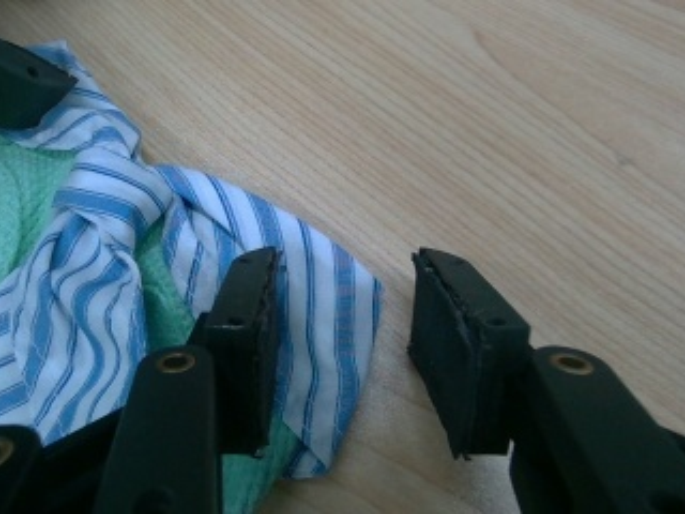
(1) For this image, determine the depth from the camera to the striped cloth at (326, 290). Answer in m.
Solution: 0.092
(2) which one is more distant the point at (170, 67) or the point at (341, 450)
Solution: point at (170, 67)
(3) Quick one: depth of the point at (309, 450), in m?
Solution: 0.101
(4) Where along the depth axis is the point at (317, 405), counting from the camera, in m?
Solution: 0.103
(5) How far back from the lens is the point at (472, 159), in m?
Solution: 0.130
